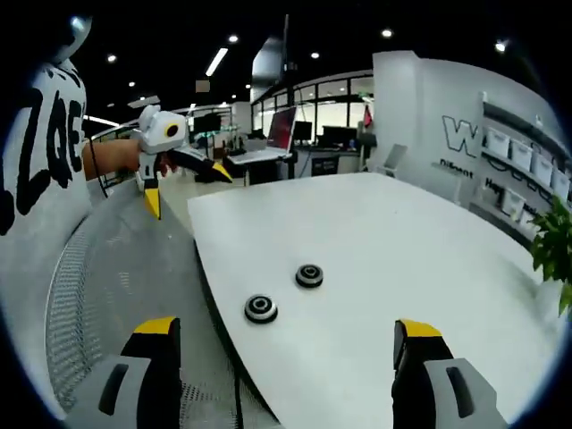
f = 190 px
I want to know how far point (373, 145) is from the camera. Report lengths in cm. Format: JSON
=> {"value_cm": 211.3}
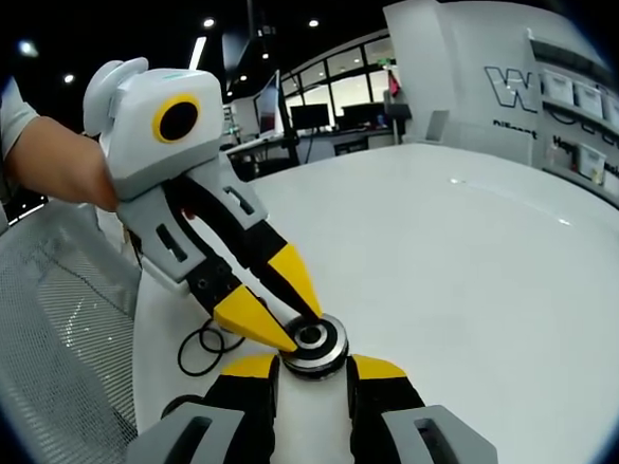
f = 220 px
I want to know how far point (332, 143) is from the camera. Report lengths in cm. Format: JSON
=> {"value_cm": 187.8}
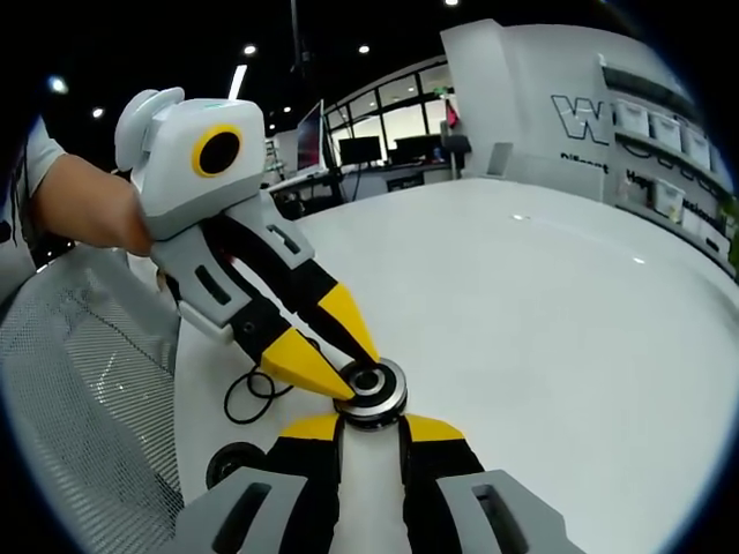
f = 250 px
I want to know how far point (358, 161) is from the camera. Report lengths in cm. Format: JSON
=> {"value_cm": 221.0}
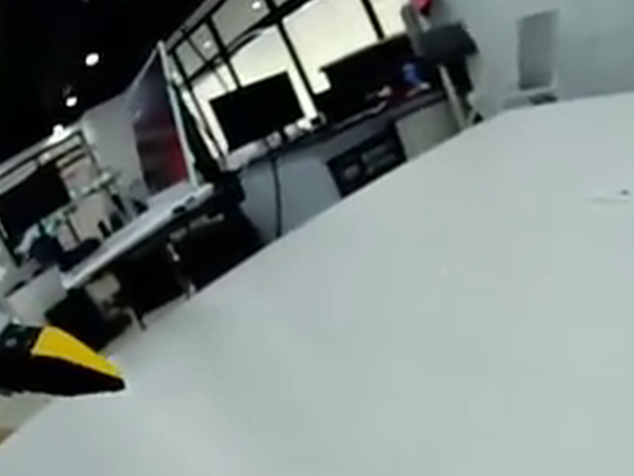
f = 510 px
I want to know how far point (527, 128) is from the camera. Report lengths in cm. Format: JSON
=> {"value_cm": 76.1}
